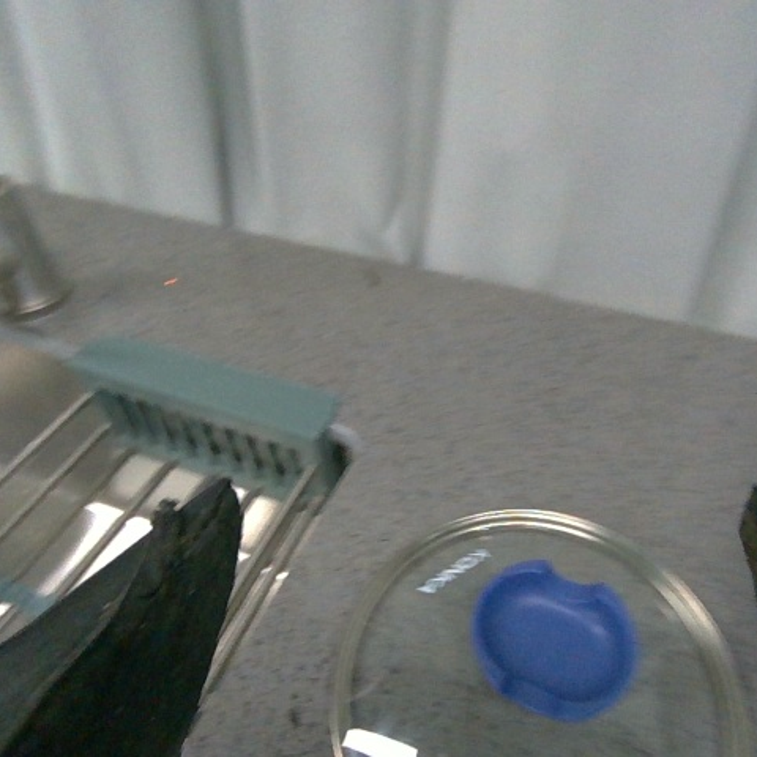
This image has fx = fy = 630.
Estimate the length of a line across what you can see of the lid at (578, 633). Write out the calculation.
Physical span ≈ 16.3 cm
Opposite edges: (346, 633), (718, 633)
Span in the image = 718 − 346 = 372 px
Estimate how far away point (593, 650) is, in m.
0.226
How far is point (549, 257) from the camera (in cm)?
45.3
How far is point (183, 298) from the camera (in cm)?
47.7
